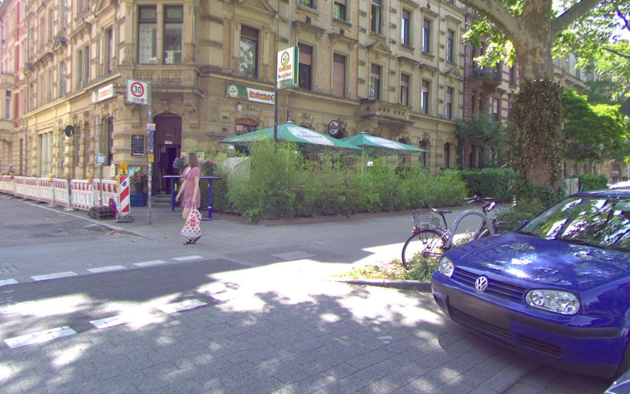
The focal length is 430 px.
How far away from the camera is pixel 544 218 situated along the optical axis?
491 centimetres

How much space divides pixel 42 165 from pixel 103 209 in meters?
18.6

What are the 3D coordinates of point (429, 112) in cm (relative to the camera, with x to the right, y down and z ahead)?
(728, -527, 2856)

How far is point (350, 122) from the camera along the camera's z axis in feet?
75.1

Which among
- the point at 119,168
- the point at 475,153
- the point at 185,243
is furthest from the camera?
the point at 475,153

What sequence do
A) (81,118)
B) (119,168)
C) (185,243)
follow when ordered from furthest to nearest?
(81,118) > (119,168) > (185,243)

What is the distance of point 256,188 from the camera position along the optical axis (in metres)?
11.9

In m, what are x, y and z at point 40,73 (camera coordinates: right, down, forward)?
(-18.15, -7.84, 26.71)

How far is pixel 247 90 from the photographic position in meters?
17.5

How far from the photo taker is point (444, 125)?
29882 mm

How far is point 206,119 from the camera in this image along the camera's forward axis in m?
16.4

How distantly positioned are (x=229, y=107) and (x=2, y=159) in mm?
32177

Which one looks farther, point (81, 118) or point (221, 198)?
point (81, 118)

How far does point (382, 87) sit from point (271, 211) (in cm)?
1538

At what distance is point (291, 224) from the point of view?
11477mm

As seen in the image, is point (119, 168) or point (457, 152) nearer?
point (119, 168)

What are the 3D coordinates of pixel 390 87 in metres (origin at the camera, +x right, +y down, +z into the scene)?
(4.31, -6.04, 25.21)

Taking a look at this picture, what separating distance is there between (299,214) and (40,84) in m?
24.5

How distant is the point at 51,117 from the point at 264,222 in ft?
65.2

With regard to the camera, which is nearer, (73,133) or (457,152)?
(73,133)

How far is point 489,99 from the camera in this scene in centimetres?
3418

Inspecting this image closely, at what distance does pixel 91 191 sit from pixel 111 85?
17.9 ft

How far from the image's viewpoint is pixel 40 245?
7.91 metres
